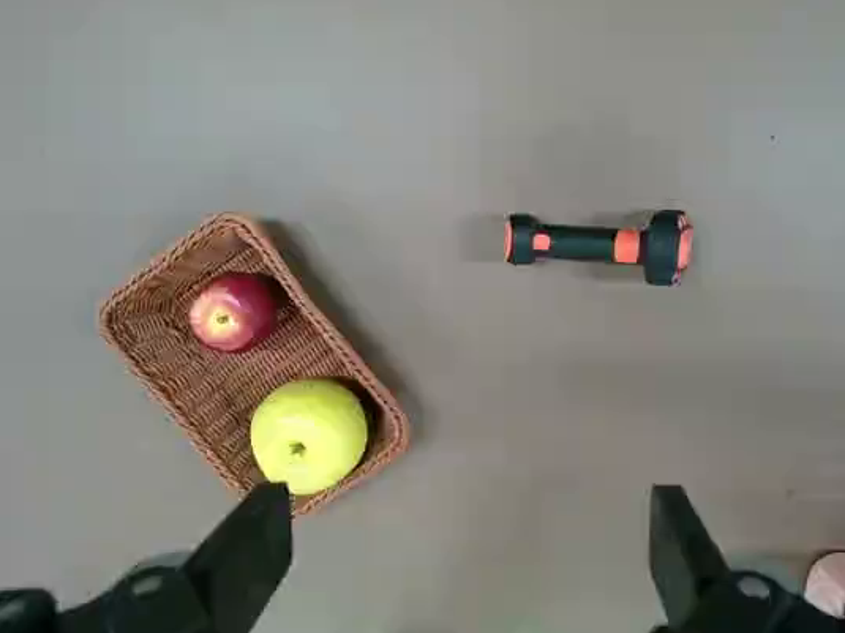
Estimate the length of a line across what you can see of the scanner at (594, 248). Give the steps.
Actual size ≈ 17.3 cm
Endpoints: (504, 248), (691, 248)
Apparent size = 691 - 504 = 187 px
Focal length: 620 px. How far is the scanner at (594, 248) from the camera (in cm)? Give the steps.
Depth = focal length * actual size / apparent size = 620 * 17.3 / 187 = 57.4 cm
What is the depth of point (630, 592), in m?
0.714
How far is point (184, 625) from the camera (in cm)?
9.2
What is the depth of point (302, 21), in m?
0.608
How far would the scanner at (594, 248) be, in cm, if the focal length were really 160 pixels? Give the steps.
Depth = focal length * actual size / apparent size = 160 * 17.3 / 187 = 14.8 cm
